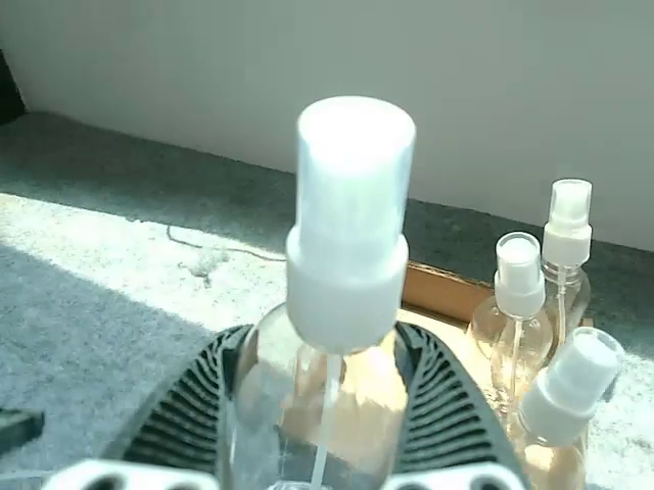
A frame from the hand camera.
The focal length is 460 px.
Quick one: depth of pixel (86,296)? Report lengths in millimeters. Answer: Roughly 379 mm
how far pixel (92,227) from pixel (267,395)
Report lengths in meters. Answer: Roughly 0.417 m
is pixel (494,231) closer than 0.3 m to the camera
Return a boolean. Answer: False
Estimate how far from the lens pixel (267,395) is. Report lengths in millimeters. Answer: Roughly 101 mm
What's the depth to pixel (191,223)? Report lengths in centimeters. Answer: Roughly 45.0 cm
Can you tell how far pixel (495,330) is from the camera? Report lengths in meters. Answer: Roughly 0.237 m
